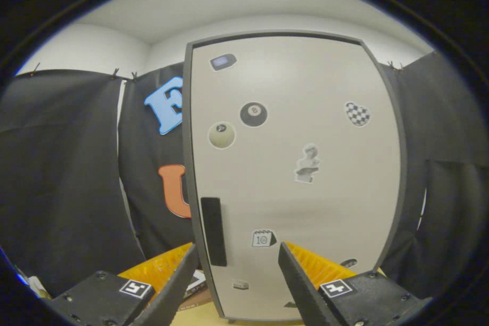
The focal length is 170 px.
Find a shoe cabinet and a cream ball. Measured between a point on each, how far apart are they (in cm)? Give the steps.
Shoe cabinet: at (294, 176), depth ~ 25.0 cm
Cream ball: at (222, 135), depth ~ 26.7 cm
Difference across the image ~ 13.2 cm
Depth difference = 26.7 - 25.0 = 1.7 cm
Total distance = sqrt(difference across the image**2 + depth difference**2) = sqrt(13.2**2 + 1.7**2) = 13.3 cm
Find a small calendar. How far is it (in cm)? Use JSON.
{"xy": [263, 238], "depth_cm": 27.9}
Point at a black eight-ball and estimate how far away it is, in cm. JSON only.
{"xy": [254, 114], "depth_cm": 25.0}
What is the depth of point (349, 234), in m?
0.24
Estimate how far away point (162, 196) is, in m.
0.89
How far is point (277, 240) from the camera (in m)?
0.27
